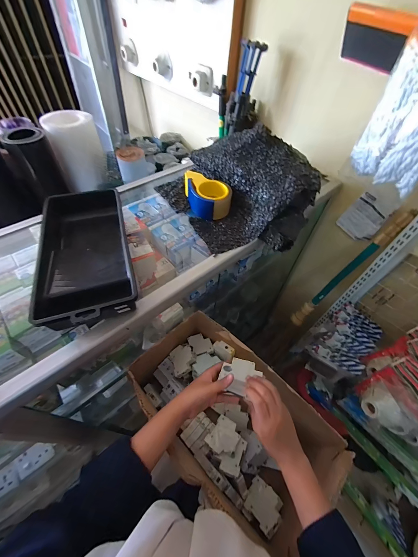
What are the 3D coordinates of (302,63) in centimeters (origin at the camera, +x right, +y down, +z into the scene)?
(28.4, -65.4, 68.8)

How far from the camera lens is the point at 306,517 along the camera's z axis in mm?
325

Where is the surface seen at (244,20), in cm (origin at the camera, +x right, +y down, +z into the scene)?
(11.4, -83.2, 73.0)

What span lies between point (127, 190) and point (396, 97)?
67.8cm

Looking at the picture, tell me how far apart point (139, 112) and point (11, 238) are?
1.32 metres

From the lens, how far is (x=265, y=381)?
1.286 ft

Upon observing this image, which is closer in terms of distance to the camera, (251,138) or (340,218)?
(251,138)

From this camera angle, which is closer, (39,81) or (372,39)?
(372,39)

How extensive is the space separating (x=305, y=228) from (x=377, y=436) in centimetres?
103.9

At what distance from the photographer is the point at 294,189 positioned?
50.4cm

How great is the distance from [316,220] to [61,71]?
2200mm

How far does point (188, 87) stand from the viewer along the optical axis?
1.04 meters

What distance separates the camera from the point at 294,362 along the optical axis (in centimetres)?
135.4

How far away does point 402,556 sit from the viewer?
0.88 metres

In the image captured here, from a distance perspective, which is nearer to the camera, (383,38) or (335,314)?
(383,38)

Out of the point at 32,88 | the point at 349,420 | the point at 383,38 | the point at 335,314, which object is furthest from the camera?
the point at 32,88

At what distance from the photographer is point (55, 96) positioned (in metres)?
1.75

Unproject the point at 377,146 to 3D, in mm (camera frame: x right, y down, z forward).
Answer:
(393, -307, 527)

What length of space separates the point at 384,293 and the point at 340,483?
630mm

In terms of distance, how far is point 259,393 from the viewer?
0.37m

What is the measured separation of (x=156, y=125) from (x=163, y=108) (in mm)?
103

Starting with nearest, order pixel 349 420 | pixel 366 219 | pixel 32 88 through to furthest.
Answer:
pixel 366 219, pixel 349 420, pixel 32 88

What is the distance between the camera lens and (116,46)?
119.9 centimetres
